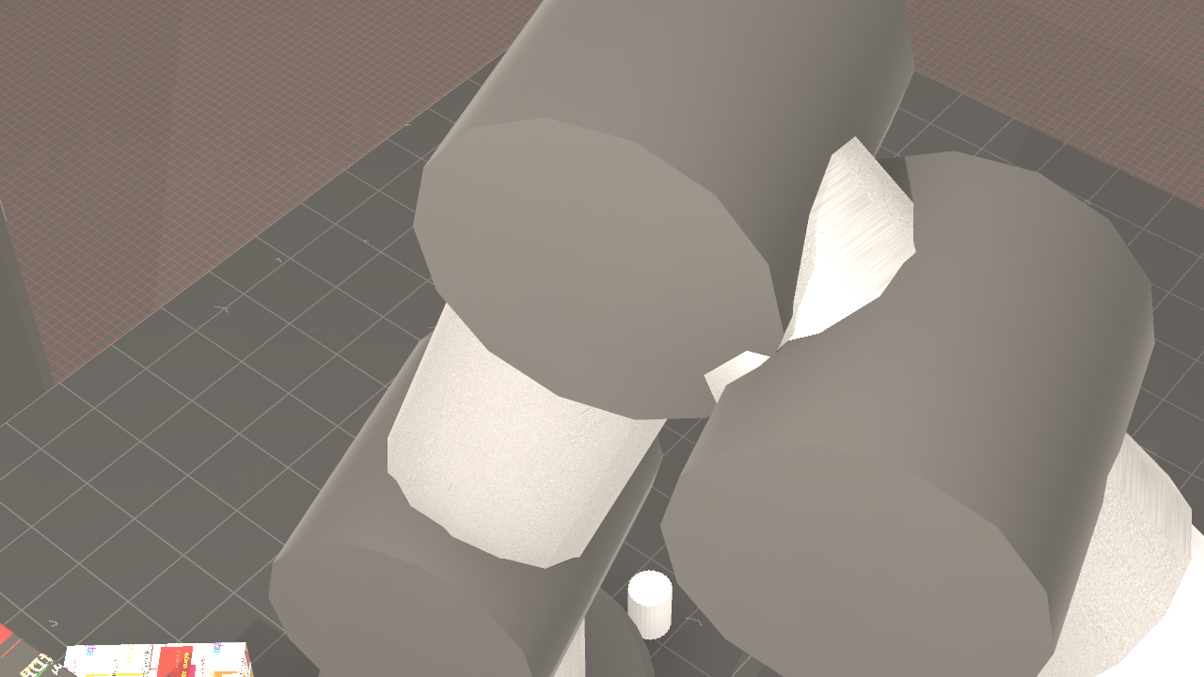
Input: Compute the depth of the cap at x=650, y=604 in camera coordinates. Measure in centimeters. No need to be exact. Spell it out.
Output: Eighty-three centimetres
Input: Of point x=1162, y=510 and point x=1140, y=17, which is a longer way from the camera?
Output: Point x=1140, y=17
Input: How far into the scene is point x=217, y=674, counting from the camera, in centimeters? No need to be exact. Spell it out.
Output: Eighty centimetres
Input: From the camera's point of view, is point x=641, y=658 more than 50 centimetres away? True or false?
Output: True
Input: is point x=638, y=484 more distant from the lens than point x=518, y=208
True or false?
Output: True
Input: Based on this photo, what's the distance between the cap at x=650, y=604 and point x=1140, y=17, in centimeters? No need to be exact. Spell it out.
Output: One hundred eighty-three centimetres
